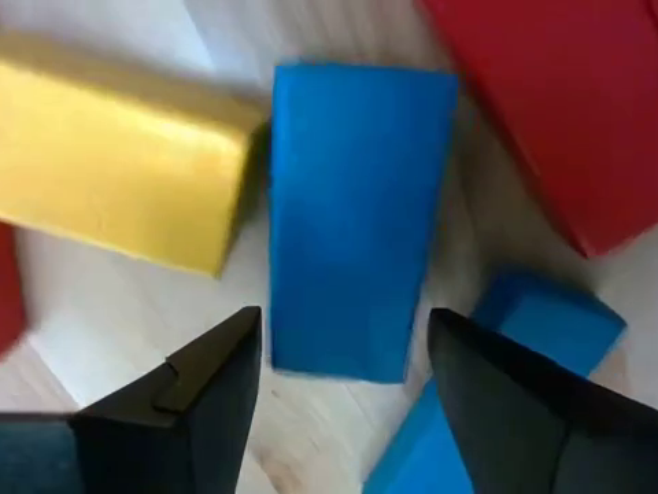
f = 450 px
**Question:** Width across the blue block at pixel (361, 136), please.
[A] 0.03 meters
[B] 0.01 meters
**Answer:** [A] 0.03 meters

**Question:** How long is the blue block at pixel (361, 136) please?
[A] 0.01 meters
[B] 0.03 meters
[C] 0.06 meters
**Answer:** [C] 0.06 meters

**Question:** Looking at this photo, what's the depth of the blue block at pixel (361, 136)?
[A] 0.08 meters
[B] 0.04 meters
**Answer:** [A] 0.08 meters

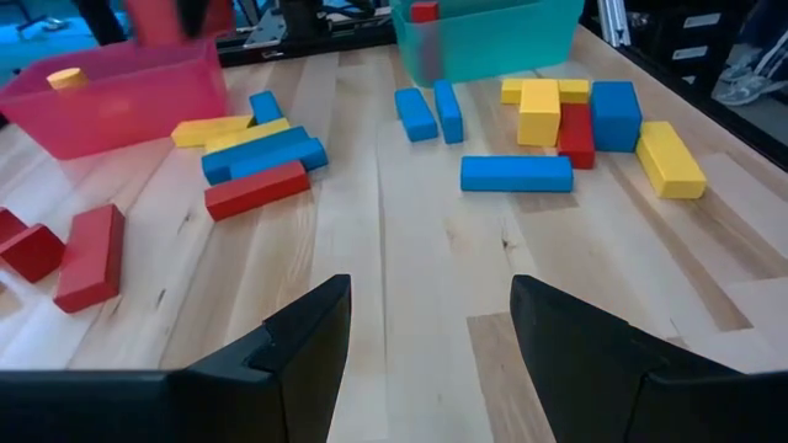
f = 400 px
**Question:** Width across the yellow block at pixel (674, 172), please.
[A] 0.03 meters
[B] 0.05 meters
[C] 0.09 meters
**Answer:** [A] 0.03 meters

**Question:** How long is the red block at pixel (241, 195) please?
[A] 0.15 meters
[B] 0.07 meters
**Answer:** [B] 0.07 meters

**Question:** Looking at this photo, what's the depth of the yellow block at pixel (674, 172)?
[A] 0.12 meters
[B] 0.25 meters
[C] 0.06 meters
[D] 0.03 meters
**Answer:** [B] 0.25 meters

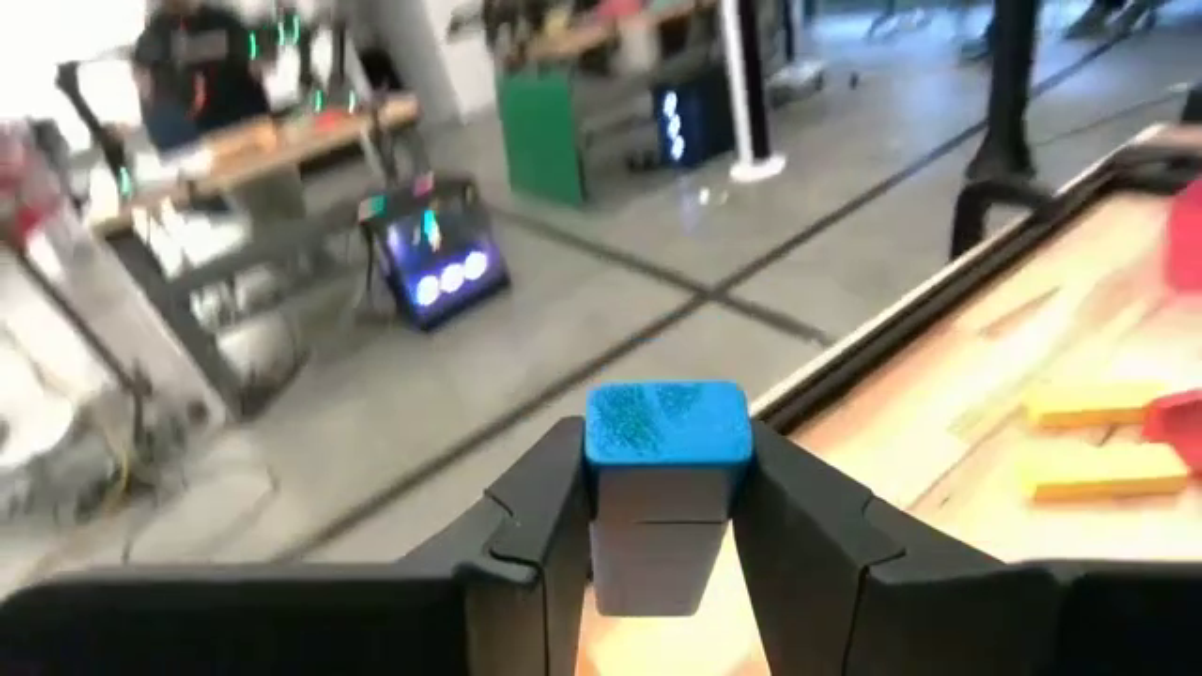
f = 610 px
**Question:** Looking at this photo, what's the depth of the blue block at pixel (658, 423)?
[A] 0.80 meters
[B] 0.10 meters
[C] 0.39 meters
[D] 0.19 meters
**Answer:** [B] 0.10 meters

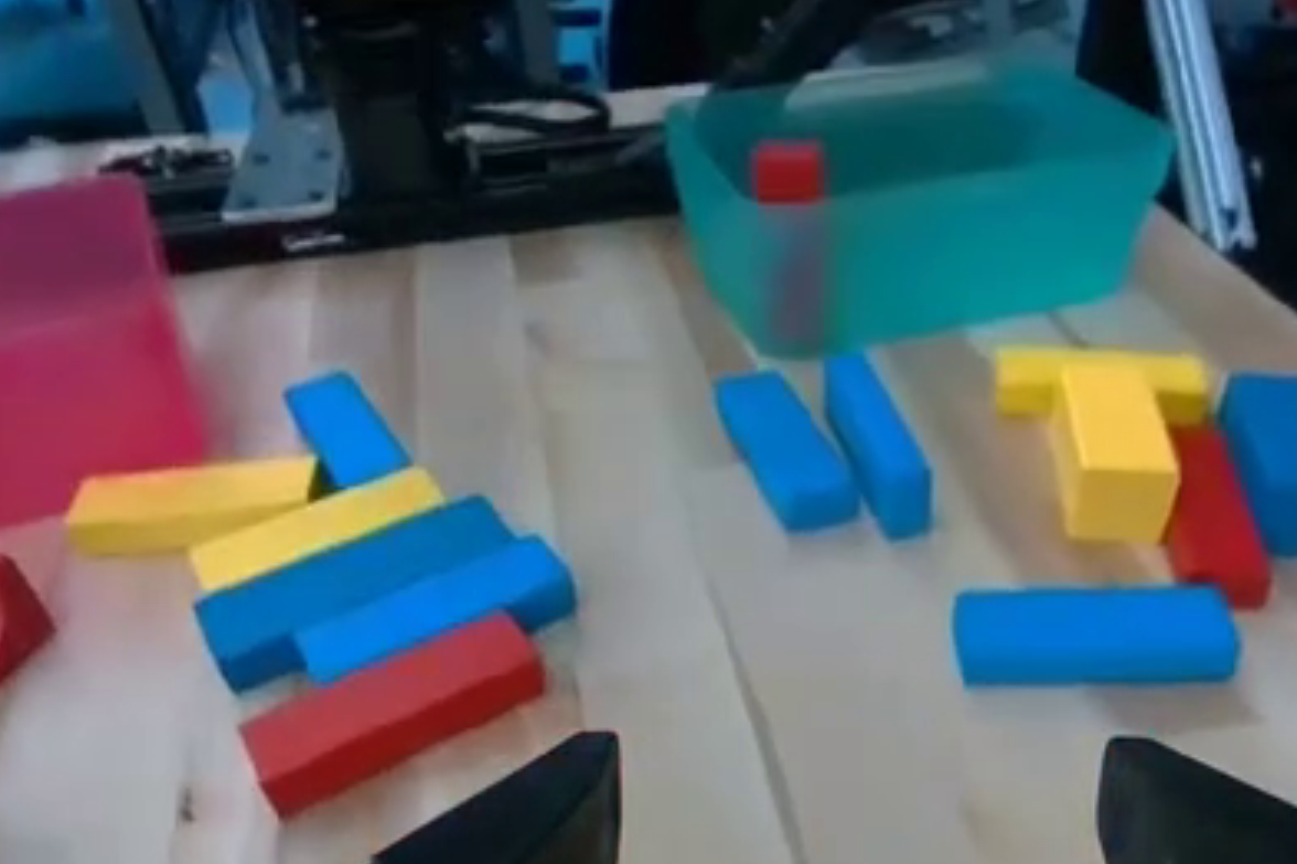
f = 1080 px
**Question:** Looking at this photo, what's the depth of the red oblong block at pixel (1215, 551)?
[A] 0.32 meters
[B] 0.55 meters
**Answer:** [A] 0.32 meters

